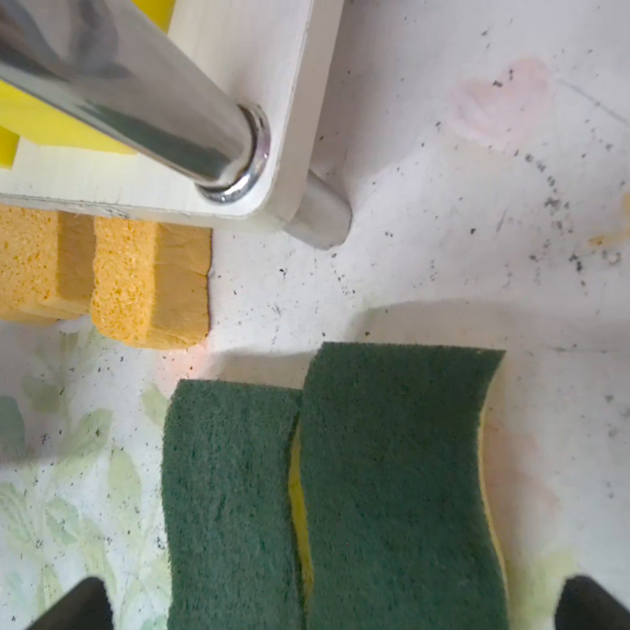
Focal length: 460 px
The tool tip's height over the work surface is 3.3 inches.
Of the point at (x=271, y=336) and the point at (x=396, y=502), the point at (x=271, y=336) is lower.
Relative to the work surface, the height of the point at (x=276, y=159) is 2.6 inches.
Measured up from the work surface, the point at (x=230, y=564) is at 0.9 inches.
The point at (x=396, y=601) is 1.0 inches above the work surface.
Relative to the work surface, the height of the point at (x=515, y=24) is 0.0 inches.
